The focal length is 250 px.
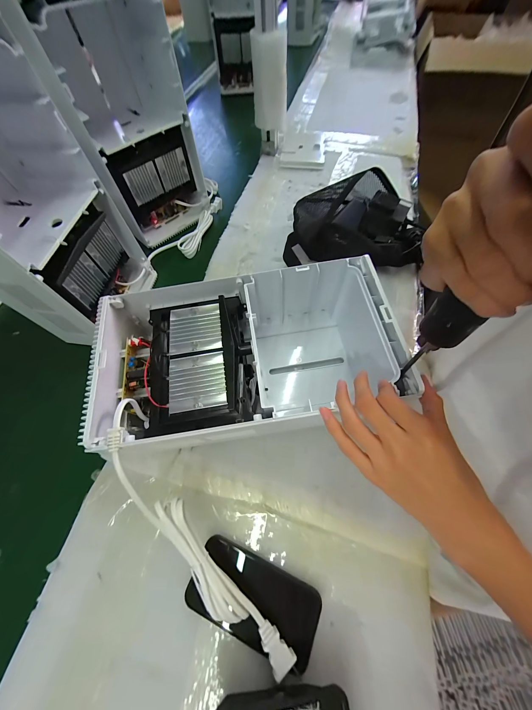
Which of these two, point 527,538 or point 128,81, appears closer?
point 527,538

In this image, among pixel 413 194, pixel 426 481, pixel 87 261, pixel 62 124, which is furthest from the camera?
pixel 413 194

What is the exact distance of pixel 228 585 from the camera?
0.894ft

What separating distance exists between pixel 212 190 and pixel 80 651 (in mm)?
923

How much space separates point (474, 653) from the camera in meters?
0.642

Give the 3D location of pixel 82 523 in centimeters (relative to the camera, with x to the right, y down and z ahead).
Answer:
(-24.4, 22.3, 32.5)

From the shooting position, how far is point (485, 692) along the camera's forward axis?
61.3cm

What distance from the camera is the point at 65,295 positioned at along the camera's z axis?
349 millimetres

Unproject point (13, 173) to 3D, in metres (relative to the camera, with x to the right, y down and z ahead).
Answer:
(-0.376, -0.271, 0.367)

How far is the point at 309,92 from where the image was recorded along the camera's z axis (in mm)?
1536

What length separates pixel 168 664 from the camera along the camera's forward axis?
10.89 inches

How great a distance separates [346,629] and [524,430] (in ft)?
0.970

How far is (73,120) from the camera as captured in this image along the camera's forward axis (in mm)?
378

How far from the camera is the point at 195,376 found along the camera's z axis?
1.073 feet

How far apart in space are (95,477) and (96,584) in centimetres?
12.4

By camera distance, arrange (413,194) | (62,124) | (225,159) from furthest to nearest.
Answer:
(225,159)
(413,194)
(62,124)

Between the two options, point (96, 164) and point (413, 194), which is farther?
point (413, 194)

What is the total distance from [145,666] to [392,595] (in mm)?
291

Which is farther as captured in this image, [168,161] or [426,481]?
[168,161]

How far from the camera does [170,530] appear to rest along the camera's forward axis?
0.270m

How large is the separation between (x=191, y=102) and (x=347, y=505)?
2.635m

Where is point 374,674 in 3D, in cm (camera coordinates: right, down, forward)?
(11.8, 34.8, 26.8)

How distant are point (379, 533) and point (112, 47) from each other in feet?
2.984
